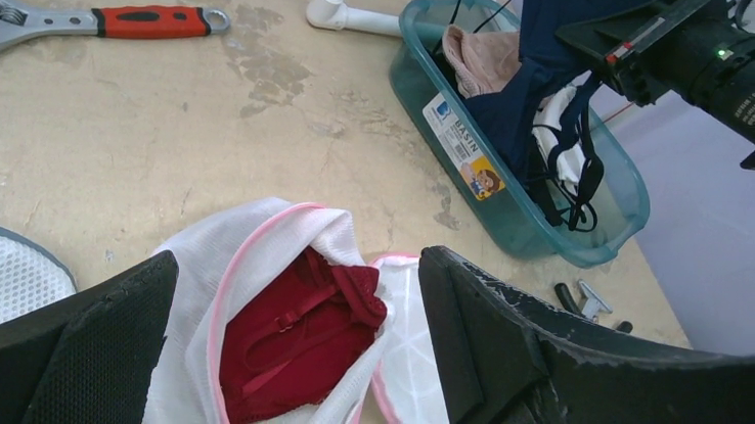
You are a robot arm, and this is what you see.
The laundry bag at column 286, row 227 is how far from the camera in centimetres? approx. 30.3 centimeters
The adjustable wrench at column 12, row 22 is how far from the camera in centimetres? approx. 36.4 centimeters
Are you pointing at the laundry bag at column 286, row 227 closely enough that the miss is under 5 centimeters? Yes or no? no
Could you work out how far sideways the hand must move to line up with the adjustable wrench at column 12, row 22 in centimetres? 25.6 centimeters to the left
